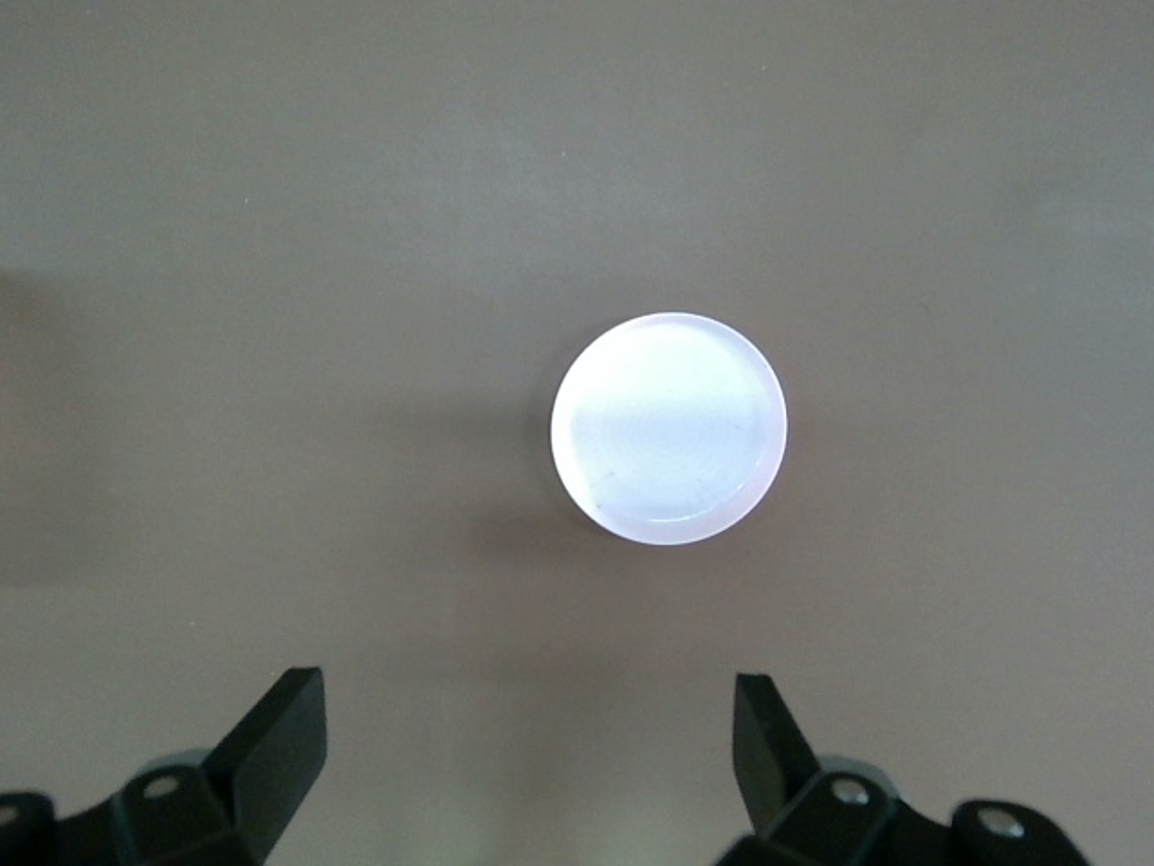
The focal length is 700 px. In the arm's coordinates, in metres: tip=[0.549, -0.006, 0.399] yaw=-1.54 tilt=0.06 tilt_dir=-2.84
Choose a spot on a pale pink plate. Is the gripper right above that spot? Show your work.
Pale pink plate: pixel (671, 426)
Going straight down, the gripper lands at: (555, 428)
Error right in the picture ≈ 0.093 m
Error up in the picture ≈ -0.003 m
Picture right, in the arm's axes = (cos(yaw), sin(yaw)) = (cos(-1.54), sin(-1.54)) = (0.031, -1.000)
Picture up, in the arm's axes = (-sin(yaw), cos(yaw)) = (1.000, 0.031)
Move = error right × picture right + error up × picture up = 0.093 × (0.031, -1.000) + (-0.003) × (1.000, 0.031) = (0.000, -0.093) m
Target = tip + move = (0.549, -0.006) + (0.000, -0.093) = (0.549, -0.099) m
Distance to move = √(0.000² + (-0.093)²) = 0.093 m
Lined up (within 0.02 m)? 0.093 ≥ 0.02, so no
